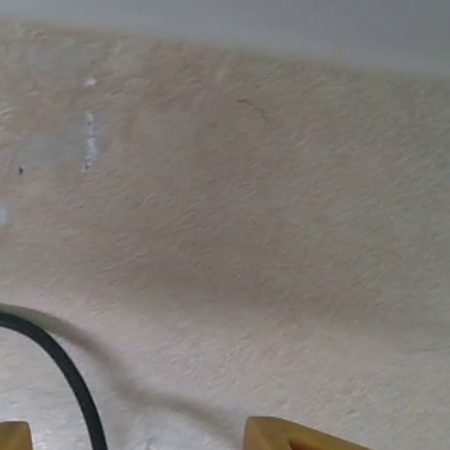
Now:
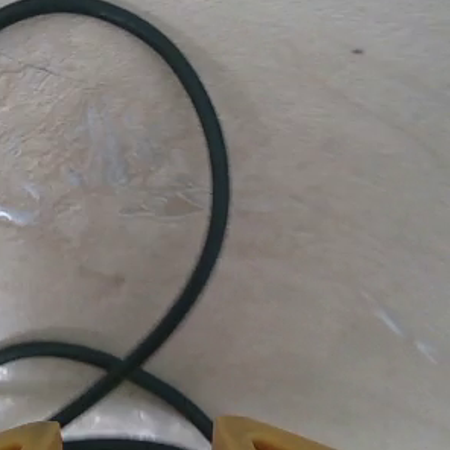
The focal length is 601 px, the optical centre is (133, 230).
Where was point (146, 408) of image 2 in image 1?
out of view
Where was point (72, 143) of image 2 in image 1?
out of view
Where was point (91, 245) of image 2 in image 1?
out of view
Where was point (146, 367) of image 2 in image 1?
out of view
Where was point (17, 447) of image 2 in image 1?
on the gripper
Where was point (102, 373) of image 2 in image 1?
out of view
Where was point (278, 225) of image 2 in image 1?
out of view
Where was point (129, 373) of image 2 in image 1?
out of view
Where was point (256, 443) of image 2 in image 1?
on the gripper
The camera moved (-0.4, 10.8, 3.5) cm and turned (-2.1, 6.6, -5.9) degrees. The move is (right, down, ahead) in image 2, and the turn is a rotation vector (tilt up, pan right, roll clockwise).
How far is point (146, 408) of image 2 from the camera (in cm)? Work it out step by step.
Same point in image 1: out of view, so can't triangulate
Depth by eye ~ 11.8 cm
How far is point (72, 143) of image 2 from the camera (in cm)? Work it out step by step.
Same point in image 1: out of view, so can't triangulate
Depth by eye ~ 10.9 cm
